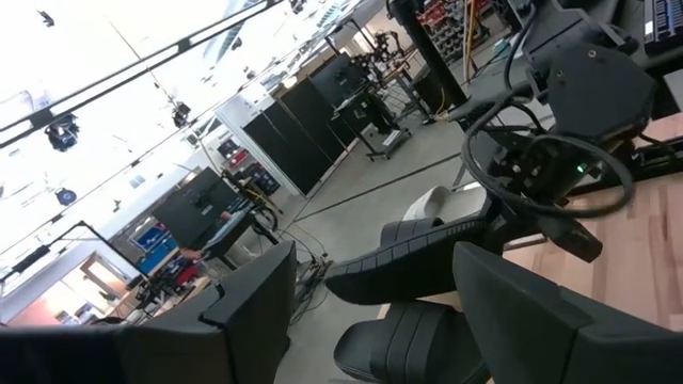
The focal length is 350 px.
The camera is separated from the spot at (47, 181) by 3.91 m.
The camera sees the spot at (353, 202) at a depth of 4.33 m.
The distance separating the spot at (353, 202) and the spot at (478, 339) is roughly 4.24 m.
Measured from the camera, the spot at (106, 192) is 4.25 m away.
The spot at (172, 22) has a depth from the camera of 3.47 m.
